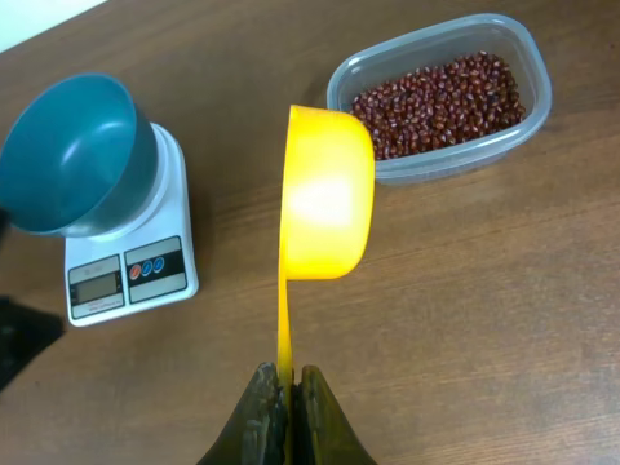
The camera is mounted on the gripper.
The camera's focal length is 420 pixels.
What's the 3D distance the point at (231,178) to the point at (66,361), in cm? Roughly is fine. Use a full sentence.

Taking depth into account, the point at (231,178) and the point at (66,361) are 26 cm apart.

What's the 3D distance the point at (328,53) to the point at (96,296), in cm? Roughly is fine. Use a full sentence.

Taking depth into account, the point at (328,53) and the point at (96,296) are 36 cm apart.

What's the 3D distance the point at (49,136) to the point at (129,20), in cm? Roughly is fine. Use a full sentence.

Taking depth into account, the point at (49,136) and the point at (129,20) are 25 cm apart.

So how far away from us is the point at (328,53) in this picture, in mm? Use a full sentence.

From where the picture was taken, the point at (328,53) is about 460 mm away.

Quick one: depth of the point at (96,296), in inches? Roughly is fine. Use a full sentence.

Seen from the camera, the point at (96,296) lies at a depth of 17 in.

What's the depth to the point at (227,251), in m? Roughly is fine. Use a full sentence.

The camera sees the point at (227,251) at a depth of 0.42 m.

